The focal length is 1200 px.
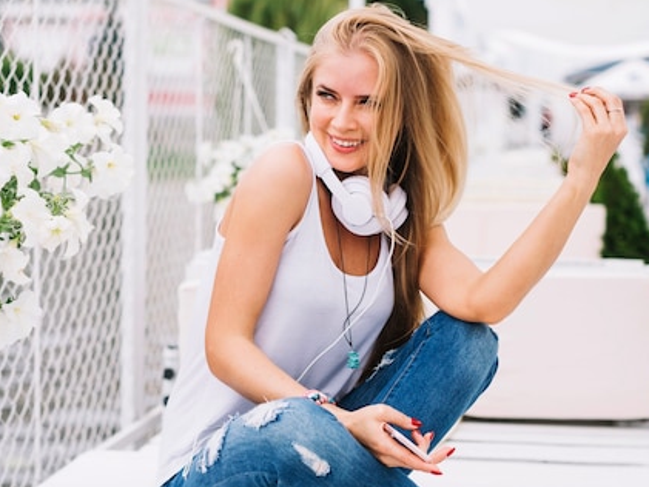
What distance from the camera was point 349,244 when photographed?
2427mm

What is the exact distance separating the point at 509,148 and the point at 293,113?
17.5m

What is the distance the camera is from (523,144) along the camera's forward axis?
2947 cm

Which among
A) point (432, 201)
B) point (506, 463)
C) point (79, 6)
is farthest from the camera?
point (79, 6)

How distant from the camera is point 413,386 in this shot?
2.27 m

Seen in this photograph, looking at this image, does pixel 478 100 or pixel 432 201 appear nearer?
pixel 432 201

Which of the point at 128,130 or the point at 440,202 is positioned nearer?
the point at 440,202

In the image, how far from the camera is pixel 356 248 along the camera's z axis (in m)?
2.43

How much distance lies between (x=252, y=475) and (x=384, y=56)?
860mm

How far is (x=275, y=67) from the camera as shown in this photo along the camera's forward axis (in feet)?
26.3

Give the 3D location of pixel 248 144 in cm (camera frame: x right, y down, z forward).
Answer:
(-34, -44, 533)

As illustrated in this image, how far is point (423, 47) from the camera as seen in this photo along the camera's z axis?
2.40 metres

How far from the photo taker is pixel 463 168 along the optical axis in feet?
8.33

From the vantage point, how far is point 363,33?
94.1 inches

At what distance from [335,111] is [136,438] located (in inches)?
71.7

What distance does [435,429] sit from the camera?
2319 millimetres

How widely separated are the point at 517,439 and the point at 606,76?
1058 inches

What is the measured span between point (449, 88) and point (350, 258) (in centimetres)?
41

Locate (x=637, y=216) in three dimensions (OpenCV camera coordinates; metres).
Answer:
(1.77, -0.15, 6.80)

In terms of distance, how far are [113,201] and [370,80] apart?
1895 millimetres

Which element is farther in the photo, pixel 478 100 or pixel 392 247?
pixel 478 100

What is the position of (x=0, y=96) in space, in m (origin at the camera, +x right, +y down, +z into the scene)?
(-0.55, -0.25, 2.02)

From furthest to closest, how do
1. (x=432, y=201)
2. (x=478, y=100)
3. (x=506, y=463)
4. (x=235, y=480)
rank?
(x=478, y=100) → (x=506, y=463) → (x=432, y=201) → (x=235, y=480)
